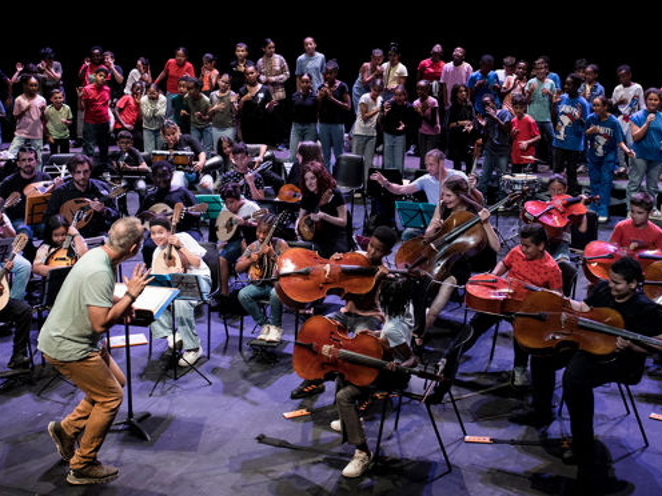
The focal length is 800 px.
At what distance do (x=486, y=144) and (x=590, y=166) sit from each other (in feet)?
4.76

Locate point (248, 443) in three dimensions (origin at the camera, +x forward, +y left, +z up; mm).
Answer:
(5461, 547, -1313)

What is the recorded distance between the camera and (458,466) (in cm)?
507

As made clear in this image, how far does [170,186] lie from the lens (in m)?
8.73

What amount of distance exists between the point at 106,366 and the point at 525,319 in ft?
8.57

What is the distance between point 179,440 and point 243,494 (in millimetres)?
852

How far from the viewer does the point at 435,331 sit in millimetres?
7223

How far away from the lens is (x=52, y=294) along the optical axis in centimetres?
665

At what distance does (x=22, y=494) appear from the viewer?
16.1 ft

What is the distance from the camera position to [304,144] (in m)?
8.53

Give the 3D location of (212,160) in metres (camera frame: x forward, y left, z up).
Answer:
(10.81, 1.57, 1.17)

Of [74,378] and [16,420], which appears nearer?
[74,378]

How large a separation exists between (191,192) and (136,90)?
159 inches

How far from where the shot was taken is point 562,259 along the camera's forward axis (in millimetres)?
6738

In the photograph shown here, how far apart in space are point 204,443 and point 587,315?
8.72ft

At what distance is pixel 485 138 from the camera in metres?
11.1

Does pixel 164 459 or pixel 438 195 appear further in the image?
pixel 438 195

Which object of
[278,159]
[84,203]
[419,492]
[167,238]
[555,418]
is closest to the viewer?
[419,492]

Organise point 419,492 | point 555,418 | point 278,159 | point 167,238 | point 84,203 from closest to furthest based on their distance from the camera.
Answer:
point 419,492 → point 555,418 → point 167,238 → point 84,203 → point 278,159

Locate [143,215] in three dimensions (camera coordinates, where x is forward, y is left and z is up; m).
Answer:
(8.40, 1.93, 0.34)

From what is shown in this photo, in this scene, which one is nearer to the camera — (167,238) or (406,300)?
(406,300)

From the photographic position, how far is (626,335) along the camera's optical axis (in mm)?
4663

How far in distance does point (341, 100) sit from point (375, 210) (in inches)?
101
